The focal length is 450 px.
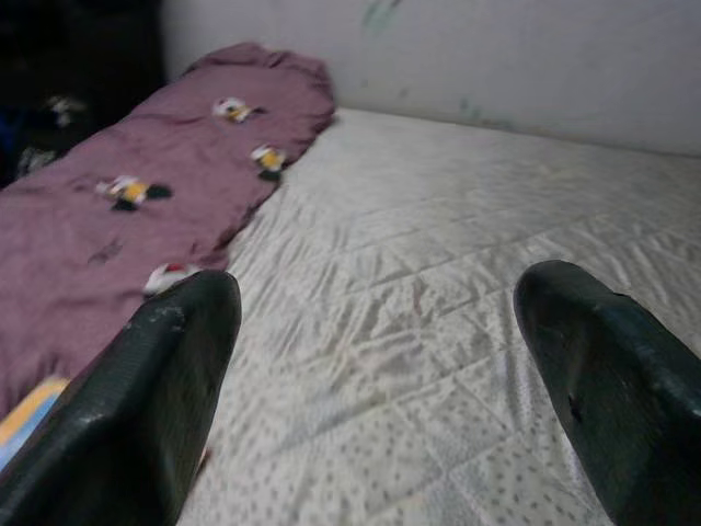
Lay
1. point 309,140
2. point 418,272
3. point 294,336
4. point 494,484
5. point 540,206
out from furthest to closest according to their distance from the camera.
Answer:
point 309,140 > point 540,206 > point 418,272 > point 294,336 > point 494,484

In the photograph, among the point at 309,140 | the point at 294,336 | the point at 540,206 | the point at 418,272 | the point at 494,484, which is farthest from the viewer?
the point at 309,140

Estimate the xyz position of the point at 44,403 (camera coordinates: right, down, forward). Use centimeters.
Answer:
(-30.8, 13.9, 44.2)

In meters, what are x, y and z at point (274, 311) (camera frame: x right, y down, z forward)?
(-0.109, 0.066, 0.619)

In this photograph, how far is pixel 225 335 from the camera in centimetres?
9.2

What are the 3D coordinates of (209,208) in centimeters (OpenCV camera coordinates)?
(-25.6, -9.9, 79.3)

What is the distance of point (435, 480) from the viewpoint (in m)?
0.439

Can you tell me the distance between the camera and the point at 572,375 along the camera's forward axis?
8.1 centimetres

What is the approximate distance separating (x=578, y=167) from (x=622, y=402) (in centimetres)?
119.6

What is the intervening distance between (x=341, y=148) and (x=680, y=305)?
758mm

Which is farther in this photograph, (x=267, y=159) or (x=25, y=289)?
(x=267, y=159)

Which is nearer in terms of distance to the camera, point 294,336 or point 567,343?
point 567,343

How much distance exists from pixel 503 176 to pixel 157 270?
2.524ft

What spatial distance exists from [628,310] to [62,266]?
0.726 meters

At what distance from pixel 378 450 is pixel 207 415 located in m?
0.415

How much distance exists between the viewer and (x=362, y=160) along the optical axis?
1.045 m

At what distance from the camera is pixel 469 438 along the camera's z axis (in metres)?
0.478

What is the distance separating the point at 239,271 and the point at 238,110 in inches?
24.74

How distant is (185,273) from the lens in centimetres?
63.2

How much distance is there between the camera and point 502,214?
88.3 cm

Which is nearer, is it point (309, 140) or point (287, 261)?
point (287, 261)

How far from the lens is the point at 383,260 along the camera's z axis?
733 mm

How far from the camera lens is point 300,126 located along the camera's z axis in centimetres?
111.0
